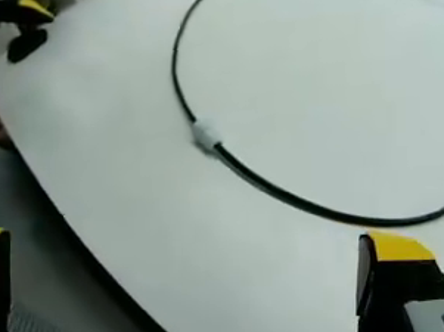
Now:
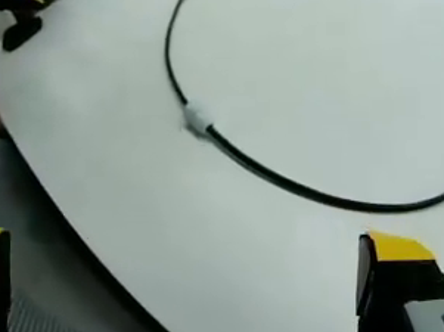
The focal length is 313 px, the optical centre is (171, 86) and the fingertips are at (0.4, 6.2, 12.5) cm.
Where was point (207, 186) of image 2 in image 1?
[211, 201]
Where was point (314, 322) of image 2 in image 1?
[316, 330]
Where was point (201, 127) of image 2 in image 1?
[209, 144]
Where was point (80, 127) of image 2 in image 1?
[86, 140]
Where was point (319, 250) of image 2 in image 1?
[321, 262]
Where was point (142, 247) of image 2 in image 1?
[148, 257]
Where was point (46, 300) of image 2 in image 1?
[50, 307]
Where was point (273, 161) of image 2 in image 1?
[279, 178]
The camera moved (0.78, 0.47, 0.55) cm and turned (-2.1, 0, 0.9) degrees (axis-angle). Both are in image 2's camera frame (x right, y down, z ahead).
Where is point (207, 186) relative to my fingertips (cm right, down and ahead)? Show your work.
In image 1: (211, 201)
Lens distortion: small
Corrected for the turn = (211, 201) rotated by (2.1, 0, -0.9) degrees = (212, 188)
Shift in x = 212 - 207 = 5 px, too small to triangulate
Estimated depth ≈ 24.8 cm
Right of the camera ≈ 2.9 cm
Down from the camera ≈ 8.3 cm
Offset = (right, down, depth) - fingertips = (2.9, 8.3, 24.8) - (0.4, 6.2, 12.5) = (2.5, 2.1, 12.3) cm
Between the fingers? no
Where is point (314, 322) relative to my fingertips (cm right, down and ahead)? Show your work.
In image 1: (316, 330)
Lens distortion: too large to triangulate
Estimated depth ≈ 14.3 cm
Right of the camera ≈ 9.3 cm
Down from the camera ≈ 15.2 cm
Offset = (right, down, depth) - fingertips = (9.3, 15.2, 14.3) - (0.4, 6.2, 12.5) = (8.9, 9.0, 1.8) cm
Between the fingers? no
